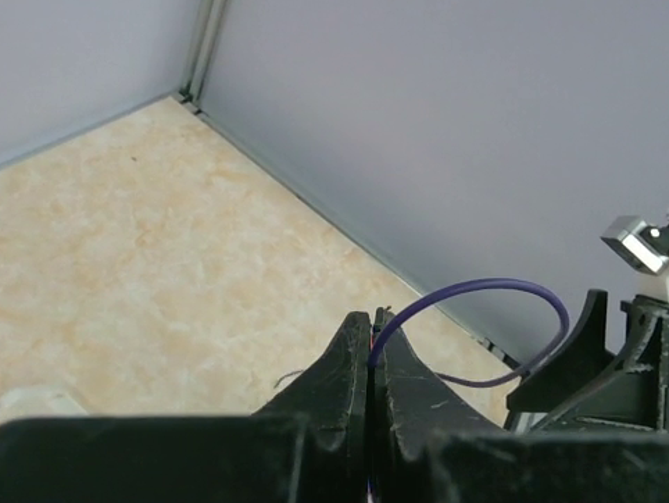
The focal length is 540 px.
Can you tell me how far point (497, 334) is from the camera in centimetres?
86.9

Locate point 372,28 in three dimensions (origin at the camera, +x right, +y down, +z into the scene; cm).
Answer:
(5.1, -29.6, 71.9)

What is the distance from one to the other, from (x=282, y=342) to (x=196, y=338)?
0.347 feet

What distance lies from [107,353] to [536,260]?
57.5 centimetres

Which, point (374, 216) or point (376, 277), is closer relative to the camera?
point (376, 277)

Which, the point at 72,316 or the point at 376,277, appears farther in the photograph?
the point at 376,277

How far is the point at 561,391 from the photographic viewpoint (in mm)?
411

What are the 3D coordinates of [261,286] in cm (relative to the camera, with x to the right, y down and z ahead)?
(-9.5, 4.7, 72.5)

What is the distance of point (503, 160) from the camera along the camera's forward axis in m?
0.719

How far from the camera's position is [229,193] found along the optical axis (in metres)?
0.804

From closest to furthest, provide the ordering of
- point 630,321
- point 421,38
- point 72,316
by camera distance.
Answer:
point 630,321 < point 72,316 < point 421,38

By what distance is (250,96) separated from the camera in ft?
2.923

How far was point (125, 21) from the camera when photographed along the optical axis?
70.7 centimetres

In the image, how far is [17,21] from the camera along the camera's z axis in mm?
582

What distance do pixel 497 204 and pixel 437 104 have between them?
0.539 ft

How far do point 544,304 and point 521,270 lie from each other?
69mm

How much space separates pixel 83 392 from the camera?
0.561m

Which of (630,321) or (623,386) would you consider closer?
(623,386)

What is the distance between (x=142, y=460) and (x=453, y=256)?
839mm

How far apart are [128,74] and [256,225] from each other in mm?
278

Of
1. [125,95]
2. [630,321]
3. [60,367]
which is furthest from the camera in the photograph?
[125,95]

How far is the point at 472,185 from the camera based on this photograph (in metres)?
0.765

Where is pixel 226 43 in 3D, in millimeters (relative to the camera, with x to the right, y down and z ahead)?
(-167, -324, 857)
